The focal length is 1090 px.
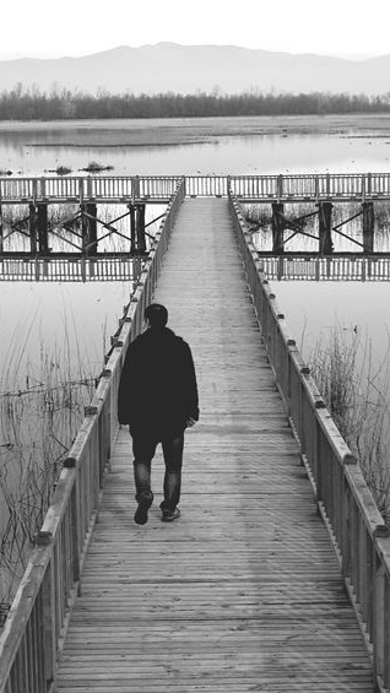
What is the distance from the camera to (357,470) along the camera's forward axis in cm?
733

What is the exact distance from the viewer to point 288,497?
9249mm

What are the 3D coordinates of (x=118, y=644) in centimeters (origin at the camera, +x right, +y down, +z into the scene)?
(-47, 181, 675)

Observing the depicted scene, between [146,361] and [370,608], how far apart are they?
8.32ft

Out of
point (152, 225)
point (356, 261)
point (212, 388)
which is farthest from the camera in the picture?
point (152, 225)

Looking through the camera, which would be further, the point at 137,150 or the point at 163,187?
the point at 137,150

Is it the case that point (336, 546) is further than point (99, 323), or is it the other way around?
point (99, 323)

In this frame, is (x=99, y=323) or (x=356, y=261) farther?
(x=356, y=261)

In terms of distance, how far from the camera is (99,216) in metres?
41.8

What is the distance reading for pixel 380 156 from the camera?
2558 inches

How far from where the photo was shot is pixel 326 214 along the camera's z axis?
32233mm

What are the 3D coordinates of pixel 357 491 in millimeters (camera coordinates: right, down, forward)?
(1028, 911, 6899)

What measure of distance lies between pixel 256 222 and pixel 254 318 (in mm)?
19925

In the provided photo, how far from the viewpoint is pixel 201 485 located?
961 cm

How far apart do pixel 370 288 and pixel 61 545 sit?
18673mm

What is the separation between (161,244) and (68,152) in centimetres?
5149

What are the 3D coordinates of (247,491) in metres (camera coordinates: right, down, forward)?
(0.45, 1.24, 9.42)

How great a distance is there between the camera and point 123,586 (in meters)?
7.53

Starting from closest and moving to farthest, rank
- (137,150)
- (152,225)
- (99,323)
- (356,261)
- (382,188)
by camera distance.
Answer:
1. (99,323)
2. (356,261)
3. (152,225)
4. (382,188)
5. (137,150)

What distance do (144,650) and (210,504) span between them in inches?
100

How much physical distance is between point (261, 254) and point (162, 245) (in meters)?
10.4

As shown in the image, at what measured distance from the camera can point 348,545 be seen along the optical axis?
7.40m

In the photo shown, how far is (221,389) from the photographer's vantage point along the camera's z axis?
12659mm
